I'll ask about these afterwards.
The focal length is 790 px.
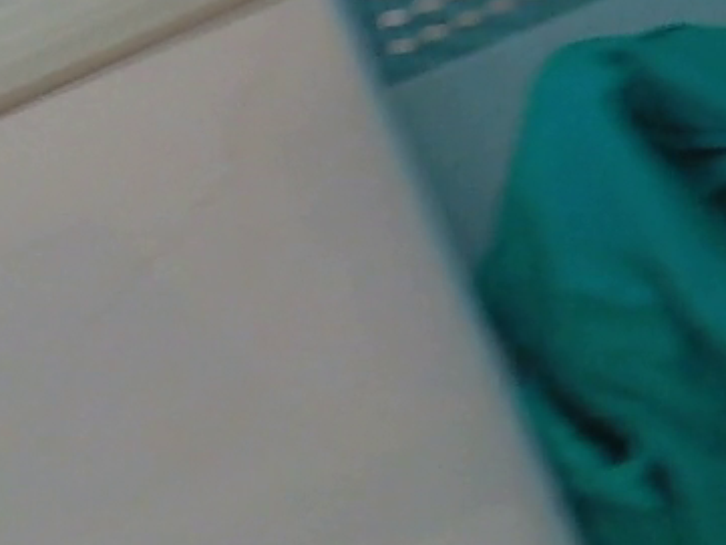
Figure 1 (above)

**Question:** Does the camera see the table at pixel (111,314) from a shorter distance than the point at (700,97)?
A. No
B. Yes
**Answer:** A.

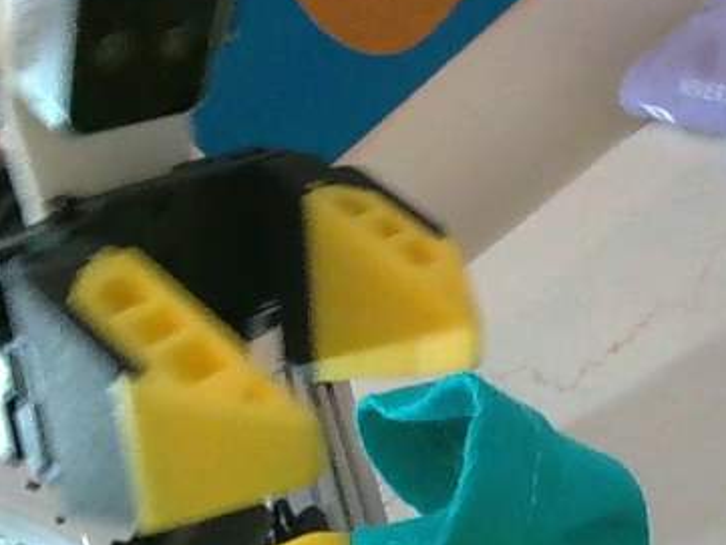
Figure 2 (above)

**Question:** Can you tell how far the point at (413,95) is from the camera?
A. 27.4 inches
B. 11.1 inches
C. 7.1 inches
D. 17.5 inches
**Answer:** A.

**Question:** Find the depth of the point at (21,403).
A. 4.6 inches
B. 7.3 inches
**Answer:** B.

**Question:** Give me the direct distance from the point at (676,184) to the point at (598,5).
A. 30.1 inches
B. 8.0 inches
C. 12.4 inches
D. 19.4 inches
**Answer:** B.

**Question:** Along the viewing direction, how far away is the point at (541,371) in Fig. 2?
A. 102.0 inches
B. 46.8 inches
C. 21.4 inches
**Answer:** C.

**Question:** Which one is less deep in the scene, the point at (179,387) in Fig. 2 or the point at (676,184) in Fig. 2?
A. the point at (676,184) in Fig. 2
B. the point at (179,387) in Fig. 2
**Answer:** B.

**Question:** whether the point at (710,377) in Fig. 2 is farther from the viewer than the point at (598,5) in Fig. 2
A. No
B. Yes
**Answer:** A.

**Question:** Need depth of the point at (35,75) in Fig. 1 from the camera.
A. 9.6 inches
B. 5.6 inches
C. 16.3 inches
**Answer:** C.

